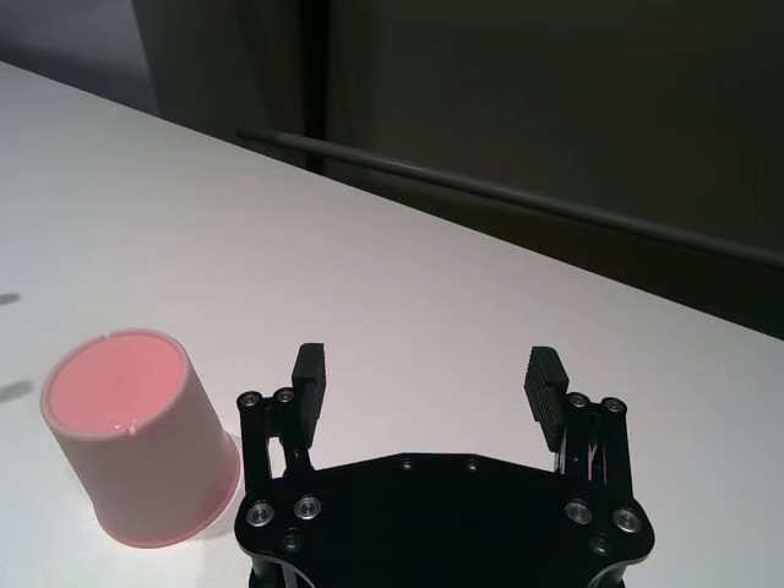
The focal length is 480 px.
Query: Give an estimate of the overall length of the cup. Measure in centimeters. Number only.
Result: 10.0
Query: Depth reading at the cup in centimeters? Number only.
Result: 17.6
